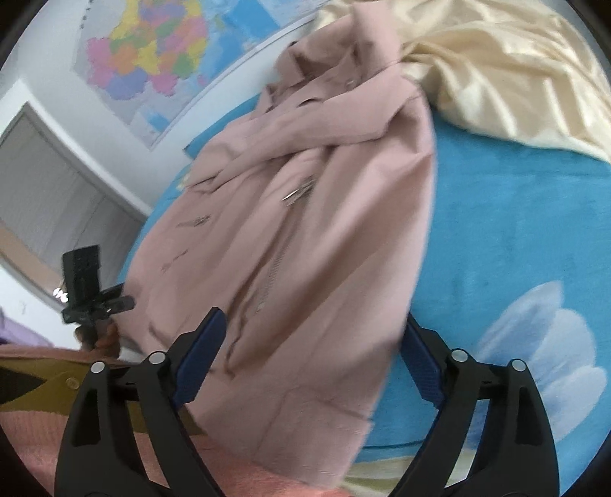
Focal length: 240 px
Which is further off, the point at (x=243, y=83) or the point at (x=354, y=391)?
The point at (x=243, y=83).
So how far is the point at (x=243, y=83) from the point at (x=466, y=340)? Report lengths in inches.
26.3 in.
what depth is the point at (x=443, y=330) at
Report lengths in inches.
3.8 in.
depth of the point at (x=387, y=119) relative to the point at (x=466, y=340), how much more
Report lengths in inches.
2.5 in.
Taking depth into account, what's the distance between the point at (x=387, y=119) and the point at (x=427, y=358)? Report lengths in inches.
6.3 in.
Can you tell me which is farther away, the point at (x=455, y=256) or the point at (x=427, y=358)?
The point at (x=455, y=256).
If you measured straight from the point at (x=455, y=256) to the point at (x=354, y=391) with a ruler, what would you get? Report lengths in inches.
3.5 in.
